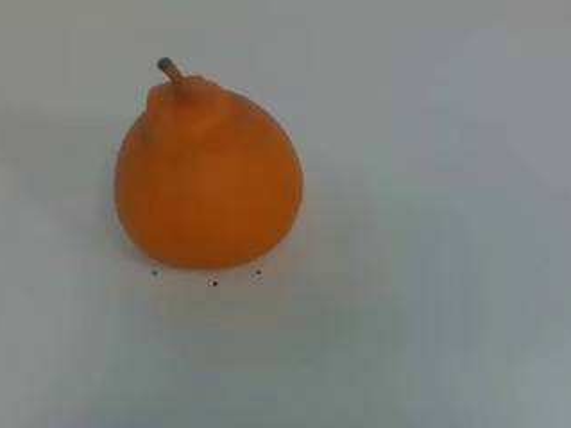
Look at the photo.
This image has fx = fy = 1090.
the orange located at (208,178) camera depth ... 46 cm.
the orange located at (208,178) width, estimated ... 8 cm.
